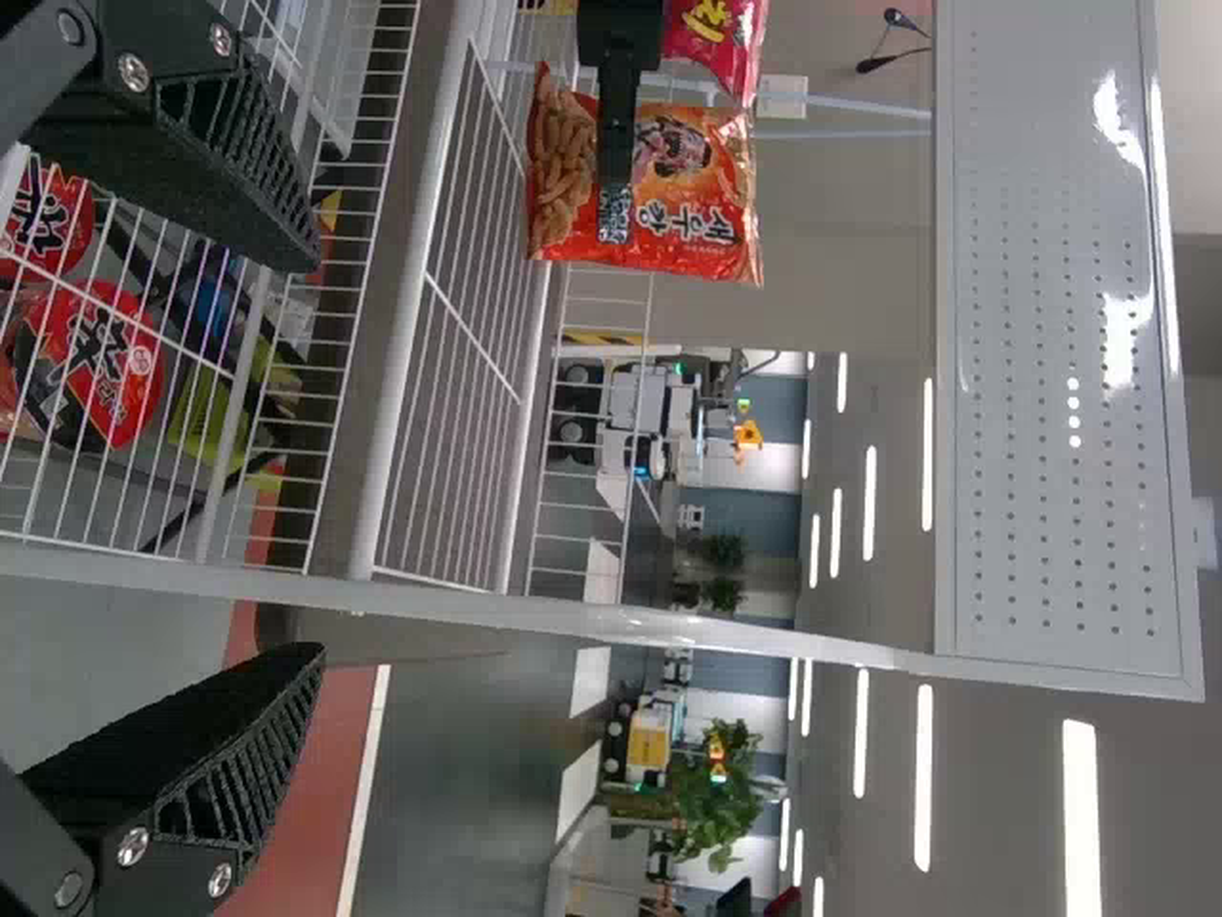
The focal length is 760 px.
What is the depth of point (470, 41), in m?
0.450
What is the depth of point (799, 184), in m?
1.780
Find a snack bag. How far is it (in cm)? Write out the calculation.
Location: (694, 163)
Endpoints: (636, 269), (656, 104)
Span in pixels = √((656 - 636)² + (269 - 104)²) = 166 px
Real span ≈ 14.4 cm
Depth = focal length × real span / span in pixels = 760 × 14.4 / 166 = 65.9 cm
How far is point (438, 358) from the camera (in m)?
0.456
